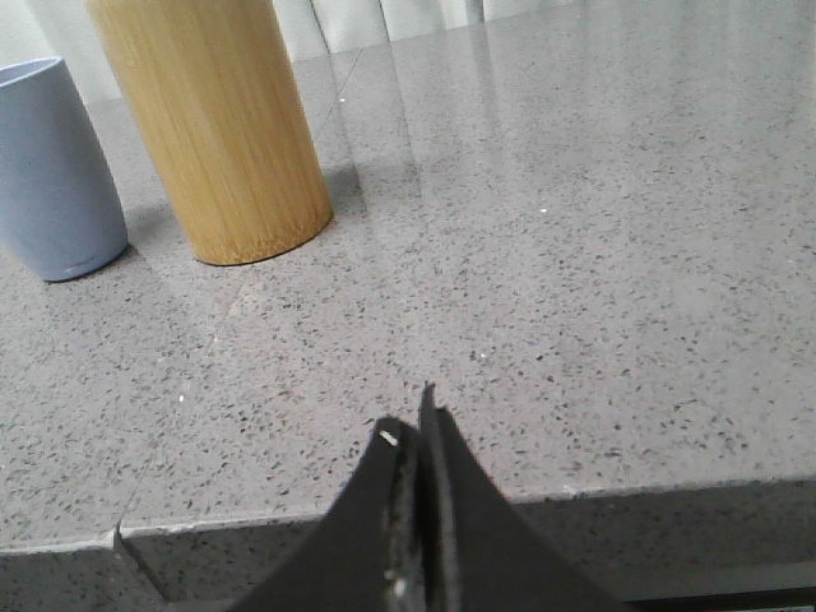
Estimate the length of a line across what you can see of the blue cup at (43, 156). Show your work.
Physical size: about 12.3 cm
Opposite edges: (20, 63), (74, 278)
Size in pixels = sqrt((74 - 20)^2 + (278 - 63)^2) = 222 px
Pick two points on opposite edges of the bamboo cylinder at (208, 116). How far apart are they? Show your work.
Physical size: about 7.7 cm
Opposite edges: (144, 143), (295, 82)
Size in pixels = sqrt((295 - 144)^2 + (143 - 82)^2) = 163 px
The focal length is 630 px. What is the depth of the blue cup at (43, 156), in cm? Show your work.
Depth = focal length * physical size / size in pixels = 630 * 12.3 / 222 = 34.9 cm
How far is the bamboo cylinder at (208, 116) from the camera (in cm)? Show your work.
Depth = focal length * physical size / size in pixels = 630 * 7.7 / 163 = 29.8 cm
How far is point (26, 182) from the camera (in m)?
0.315
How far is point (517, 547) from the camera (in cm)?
7.2
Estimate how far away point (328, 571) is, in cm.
6.8
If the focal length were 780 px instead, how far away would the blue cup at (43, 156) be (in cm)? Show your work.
Depth = focal length * physical size / size in pixels = 780 * 12.3 / 222 = 43.2 cm
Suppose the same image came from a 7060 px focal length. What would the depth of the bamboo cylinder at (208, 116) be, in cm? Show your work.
Depth = focal length * physical size / size in pixels = 7060 * 7.7 / 163 = 333.5 cm
